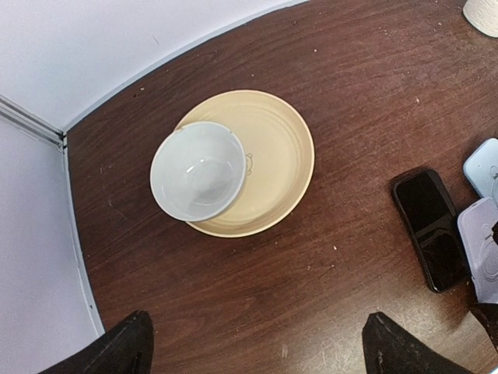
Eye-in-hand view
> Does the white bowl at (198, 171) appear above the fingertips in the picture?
Yes.
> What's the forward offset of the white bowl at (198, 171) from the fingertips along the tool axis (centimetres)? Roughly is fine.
Approx. 26 centimeters.
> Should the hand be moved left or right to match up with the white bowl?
Left, I think.
